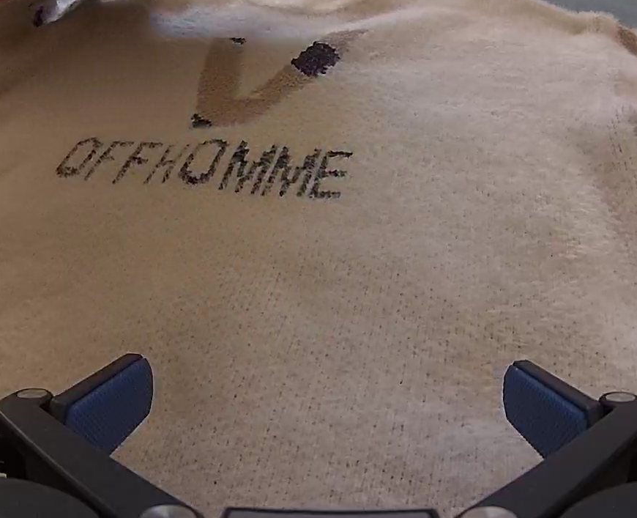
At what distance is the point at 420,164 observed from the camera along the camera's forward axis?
0.784 ft

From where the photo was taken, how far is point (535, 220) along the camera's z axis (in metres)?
0.206

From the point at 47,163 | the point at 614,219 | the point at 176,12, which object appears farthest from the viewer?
the point at 176,12

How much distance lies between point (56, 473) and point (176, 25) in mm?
391

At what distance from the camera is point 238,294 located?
0.638ft

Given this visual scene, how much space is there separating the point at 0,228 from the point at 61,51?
0.197 m

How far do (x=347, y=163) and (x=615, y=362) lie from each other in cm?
14.3

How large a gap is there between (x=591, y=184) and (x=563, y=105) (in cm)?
6.7

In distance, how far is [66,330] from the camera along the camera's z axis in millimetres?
188

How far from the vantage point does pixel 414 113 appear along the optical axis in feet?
0.882

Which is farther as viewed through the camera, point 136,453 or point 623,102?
point 623,102

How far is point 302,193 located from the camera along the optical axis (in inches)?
9.12

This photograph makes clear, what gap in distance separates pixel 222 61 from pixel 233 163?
12.0cm

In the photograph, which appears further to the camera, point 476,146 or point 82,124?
point 82,124

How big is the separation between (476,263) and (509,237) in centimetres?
2.0

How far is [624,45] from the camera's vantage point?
0.332 m

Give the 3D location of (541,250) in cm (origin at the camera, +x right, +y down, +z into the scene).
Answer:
(8.5, -0.3, 19.6)

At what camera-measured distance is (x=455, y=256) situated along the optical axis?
0.200m

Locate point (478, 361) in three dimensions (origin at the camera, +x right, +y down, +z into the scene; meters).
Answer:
(0.051, 0.033, 0.168)

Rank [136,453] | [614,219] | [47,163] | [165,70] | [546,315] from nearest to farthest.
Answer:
[136,453]
[546,315]
[614,219]
[47,163]
[165,70]

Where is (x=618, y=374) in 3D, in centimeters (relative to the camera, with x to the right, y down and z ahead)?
(9.7, 3.8, 15.5)

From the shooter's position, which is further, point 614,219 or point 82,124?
point 82,124

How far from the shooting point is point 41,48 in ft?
1.198
